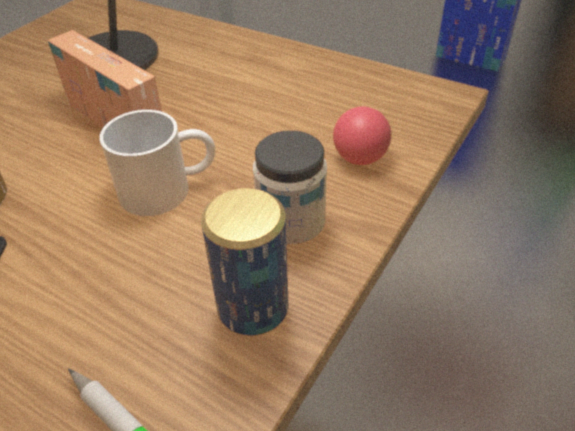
(1) Which is further into the scene, the jar at pixel [294, 180] or the box at pixel [101, 79]?
Solution: The box is farther.
(2) Let me know the depth of the marker at pixel [112, 413]. I need it in centimetres.
Solution: Roughly 43.5 centimeters from the viewpoint.
(3) Tell me if pixel [74, 342] is beyond 100 centimeters from the camera. Return a boolean.
Solution: false
